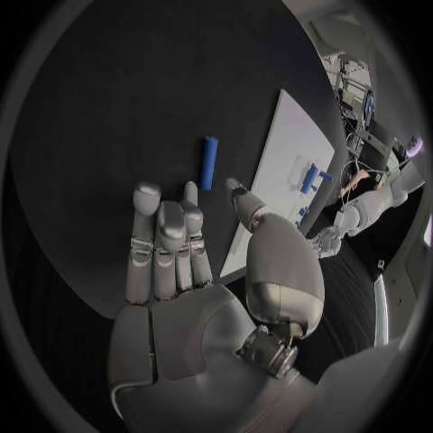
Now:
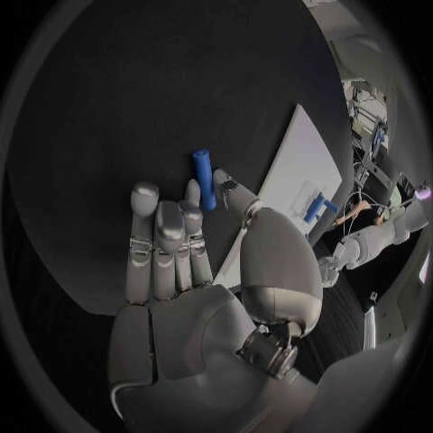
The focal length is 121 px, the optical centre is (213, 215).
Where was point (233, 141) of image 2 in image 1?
[230, 131]
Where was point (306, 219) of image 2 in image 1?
[302, 190]
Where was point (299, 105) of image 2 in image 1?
[282, 90]
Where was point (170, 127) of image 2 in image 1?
[178, 128]
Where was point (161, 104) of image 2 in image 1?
[170, 110]
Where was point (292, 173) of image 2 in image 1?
[284, 151]
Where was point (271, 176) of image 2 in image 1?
[266, 156]
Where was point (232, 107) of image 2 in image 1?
[226, 104]
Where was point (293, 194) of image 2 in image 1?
[288, 169]
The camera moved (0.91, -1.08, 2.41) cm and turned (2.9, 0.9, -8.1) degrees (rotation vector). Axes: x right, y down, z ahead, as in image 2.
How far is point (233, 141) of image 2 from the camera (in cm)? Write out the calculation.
Match in image 1: (230, 131)
Lens distortion: too large to triangulate
Depth ≈ 11.6 cm
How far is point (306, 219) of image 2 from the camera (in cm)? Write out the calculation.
Match in image 1: (302, 190)
Lens distortion: too large to triangulate
Depth ≈ 22.9 cm
